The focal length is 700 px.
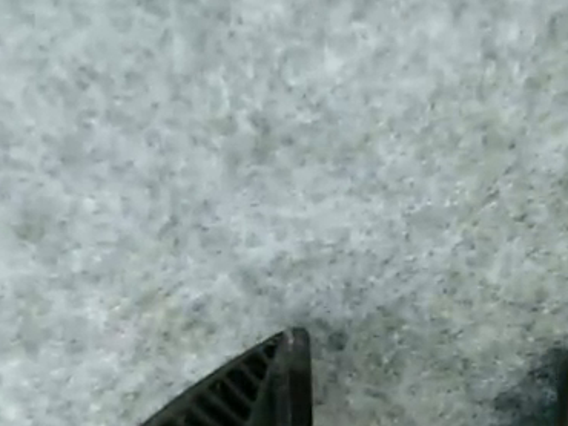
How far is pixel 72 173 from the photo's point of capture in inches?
4.39

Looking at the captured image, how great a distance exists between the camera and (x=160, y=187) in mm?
112

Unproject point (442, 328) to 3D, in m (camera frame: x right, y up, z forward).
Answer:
(0.027, -0.020, 0.119)

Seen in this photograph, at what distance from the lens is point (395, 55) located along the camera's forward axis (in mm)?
106

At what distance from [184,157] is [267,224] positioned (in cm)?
1.7

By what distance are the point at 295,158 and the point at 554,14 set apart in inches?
1.77

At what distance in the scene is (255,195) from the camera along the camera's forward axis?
112mm

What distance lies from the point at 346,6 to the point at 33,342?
0.07 meters

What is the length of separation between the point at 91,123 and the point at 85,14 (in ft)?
0.05

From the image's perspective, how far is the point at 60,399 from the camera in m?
0.12

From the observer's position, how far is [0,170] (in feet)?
0.37

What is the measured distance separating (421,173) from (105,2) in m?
0.05

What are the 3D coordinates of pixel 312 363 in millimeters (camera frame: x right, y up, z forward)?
(5, -26, 119)

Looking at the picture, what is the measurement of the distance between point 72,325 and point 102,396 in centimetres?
1.4

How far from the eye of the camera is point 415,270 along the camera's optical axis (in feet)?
0.38

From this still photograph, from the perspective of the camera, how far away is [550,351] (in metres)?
0.12

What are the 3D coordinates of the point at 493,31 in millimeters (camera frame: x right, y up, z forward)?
(32, 27, 105)

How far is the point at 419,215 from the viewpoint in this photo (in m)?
0.11
